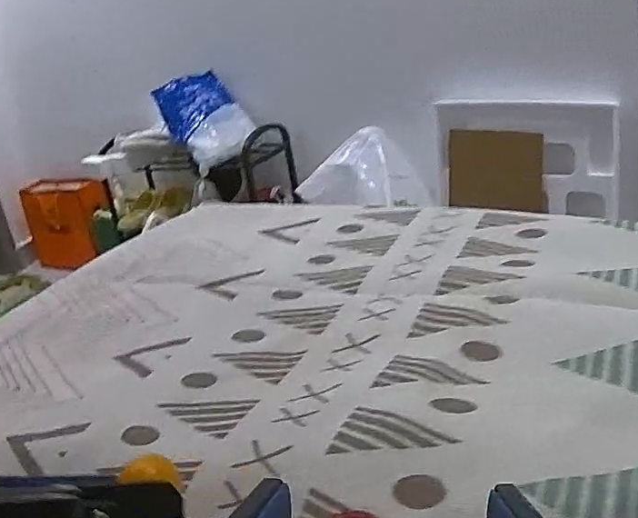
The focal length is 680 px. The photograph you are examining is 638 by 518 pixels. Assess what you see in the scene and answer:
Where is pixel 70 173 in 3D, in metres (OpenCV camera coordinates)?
(-0.988, -0.354, 2.561)

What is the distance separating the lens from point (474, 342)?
315mm

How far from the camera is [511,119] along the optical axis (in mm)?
1613

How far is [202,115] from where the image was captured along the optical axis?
6.343 feet

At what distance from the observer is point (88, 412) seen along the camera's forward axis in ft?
1.04

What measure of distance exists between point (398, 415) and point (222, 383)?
9.6 centimetres

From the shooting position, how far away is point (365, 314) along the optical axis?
14.29 inches

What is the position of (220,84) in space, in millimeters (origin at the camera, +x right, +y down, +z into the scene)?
(-310, -545, 2050)

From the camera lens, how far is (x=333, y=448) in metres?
0.26

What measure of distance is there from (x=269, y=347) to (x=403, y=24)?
151.2 centimetres

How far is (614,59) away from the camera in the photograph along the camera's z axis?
144.9 centimetres

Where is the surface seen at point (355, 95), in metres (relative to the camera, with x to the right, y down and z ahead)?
(0.096, -0.452, 1.841)

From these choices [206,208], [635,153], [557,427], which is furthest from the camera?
[635,153]

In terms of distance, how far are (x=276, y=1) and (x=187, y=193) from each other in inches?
25.85

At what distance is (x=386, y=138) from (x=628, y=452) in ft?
5.06

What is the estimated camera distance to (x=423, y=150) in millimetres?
1802

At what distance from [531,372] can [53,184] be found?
254.0 cm

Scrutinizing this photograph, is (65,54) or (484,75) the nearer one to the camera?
(484,75)

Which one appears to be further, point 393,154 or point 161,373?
point 393,154

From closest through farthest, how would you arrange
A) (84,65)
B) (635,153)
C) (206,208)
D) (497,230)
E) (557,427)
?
(557,427) → (497,230) → (206,208) → (635,153) → (84,65)

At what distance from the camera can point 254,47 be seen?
6.365ft

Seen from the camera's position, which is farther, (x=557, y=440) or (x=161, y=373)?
(x=161, y=373)

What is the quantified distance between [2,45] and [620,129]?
2.32 m
